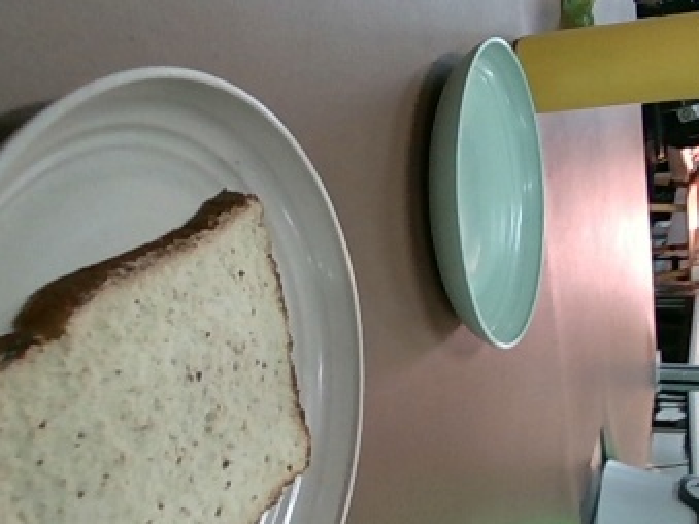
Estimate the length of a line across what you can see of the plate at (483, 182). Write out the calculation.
Actual size ≈ 18.9 cm
Edges: (486, 42), (486, 341)
Size in pixels = 341 - 42 = 299 px
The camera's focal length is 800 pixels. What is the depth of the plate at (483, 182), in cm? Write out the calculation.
Depth = focal length × actual size / size in pixels = 800 × 18.9 / 299 = 50.6 cm
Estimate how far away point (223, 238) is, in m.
0.26
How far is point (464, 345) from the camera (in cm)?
52.6
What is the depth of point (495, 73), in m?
0.55
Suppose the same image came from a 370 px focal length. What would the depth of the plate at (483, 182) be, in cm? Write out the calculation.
Depth = focal length × actual size / size in pixels = 370 × 18.9 / 299 = 23.4 cm
